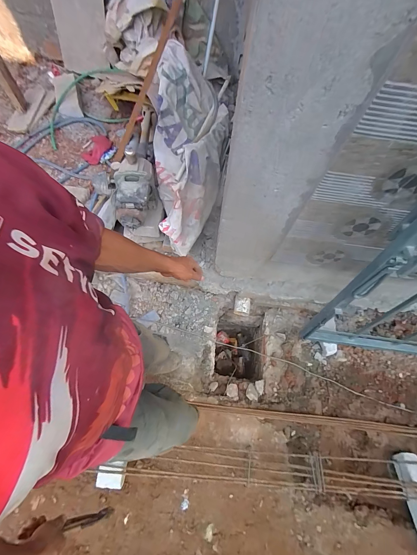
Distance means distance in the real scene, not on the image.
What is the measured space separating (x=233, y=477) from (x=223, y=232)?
3.371 feet

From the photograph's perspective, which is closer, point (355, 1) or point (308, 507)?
point (355, 1)

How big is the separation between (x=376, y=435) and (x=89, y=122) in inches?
92.18

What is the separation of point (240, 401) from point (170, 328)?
0.509 m

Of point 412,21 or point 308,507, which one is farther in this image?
point 308,507

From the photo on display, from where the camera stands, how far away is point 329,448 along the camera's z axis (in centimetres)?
122.8

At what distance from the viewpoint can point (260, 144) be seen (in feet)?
1.936

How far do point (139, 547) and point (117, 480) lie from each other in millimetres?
279

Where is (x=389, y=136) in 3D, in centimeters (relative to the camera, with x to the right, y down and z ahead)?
(36.7, -28.5, 51.8)

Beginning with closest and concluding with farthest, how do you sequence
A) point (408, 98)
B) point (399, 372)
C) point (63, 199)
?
point (63, 199) < point (408, 98) < point (399, 372)

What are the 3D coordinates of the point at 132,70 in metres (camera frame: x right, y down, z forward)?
(-0.432, -1.176, 1.452)

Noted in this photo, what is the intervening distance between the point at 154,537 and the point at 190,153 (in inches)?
61.88

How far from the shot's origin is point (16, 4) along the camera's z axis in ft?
5.066

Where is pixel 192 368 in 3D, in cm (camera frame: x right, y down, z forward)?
(-8.2, 46.1, 129.0)

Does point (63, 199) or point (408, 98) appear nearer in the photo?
point (63, 199)

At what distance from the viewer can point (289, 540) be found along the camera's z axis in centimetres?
104.2

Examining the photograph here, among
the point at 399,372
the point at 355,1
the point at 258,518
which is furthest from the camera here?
the point at 399,372

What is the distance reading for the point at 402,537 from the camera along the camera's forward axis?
1060 millimetres

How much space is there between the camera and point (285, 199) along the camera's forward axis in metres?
0.740

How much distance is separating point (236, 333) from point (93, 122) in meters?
1.620

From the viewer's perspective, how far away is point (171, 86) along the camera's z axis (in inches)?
46.42

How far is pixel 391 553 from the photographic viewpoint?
102.8 centimetres

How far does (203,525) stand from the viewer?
1057mm
